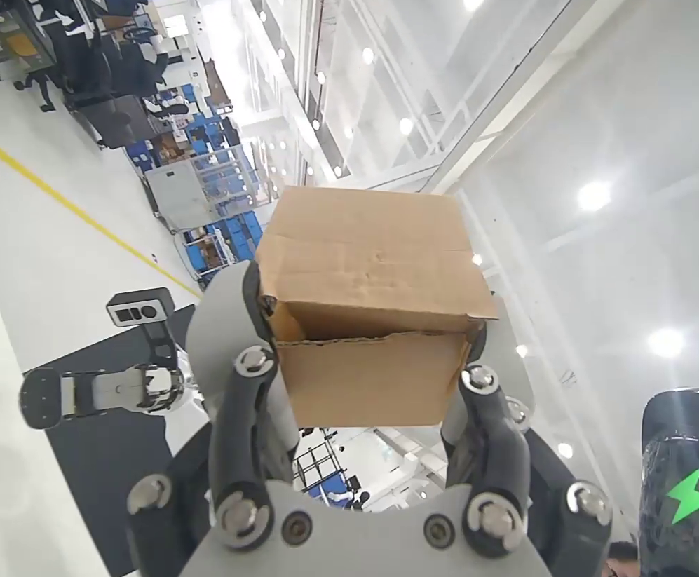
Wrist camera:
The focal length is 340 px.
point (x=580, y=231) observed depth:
5.885 m.
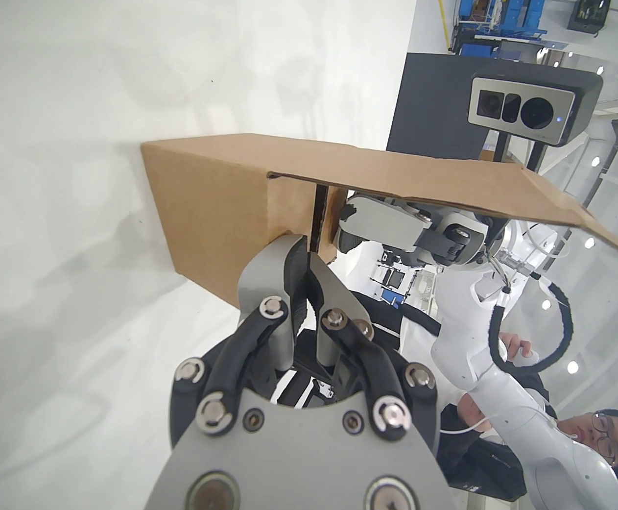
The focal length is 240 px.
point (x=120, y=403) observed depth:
0.142 m.
